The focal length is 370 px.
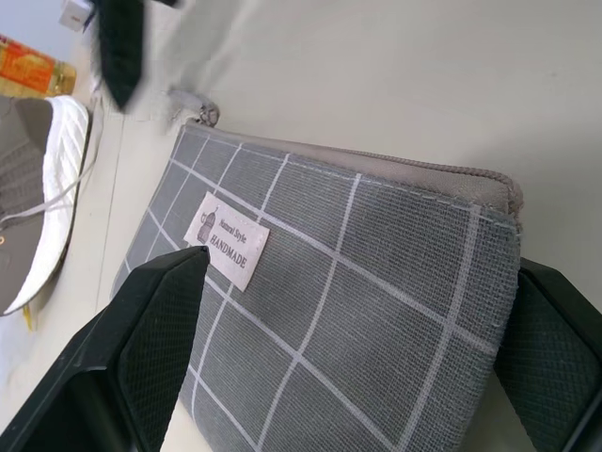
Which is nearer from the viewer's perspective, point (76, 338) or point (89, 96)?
point (76, 338)

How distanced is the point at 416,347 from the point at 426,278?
0.01 meters

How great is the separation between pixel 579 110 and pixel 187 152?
0.529 feet

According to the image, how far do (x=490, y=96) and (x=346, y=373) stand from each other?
0.08 m

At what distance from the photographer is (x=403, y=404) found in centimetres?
7.9

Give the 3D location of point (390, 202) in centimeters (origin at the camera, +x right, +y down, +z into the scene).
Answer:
(2.3, -0.6, 9.4)

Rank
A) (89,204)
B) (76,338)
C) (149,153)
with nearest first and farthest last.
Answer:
(76,338)
(149,153)
(89,204)

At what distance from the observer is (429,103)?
0.11 metres

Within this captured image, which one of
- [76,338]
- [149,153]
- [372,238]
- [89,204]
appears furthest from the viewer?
[89,204]

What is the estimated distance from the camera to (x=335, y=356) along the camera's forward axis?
95 mm

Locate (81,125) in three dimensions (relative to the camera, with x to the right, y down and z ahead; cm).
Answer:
(-24.3, -11.2, 40.6)

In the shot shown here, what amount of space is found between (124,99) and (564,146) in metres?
0.22

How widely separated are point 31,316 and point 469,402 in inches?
18.14

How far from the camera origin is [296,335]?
0.344 feet

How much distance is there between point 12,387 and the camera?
38.9 cm

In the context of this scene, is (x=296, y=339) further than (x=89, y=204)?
No

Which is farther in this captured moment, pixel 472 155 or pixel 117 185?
pixel 117 185

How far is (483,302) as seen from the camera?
0.07 metres

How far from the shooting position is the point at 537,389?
0.07 metres

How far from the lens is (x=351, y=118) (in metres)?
0.13

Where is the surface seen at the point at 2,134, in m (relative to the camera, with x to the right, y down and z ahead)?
(-0.329, -0.102, 0.402)

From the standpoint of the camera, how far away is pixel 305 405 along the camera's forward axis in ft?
0.33

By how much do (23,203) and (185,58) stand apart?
28.6cm
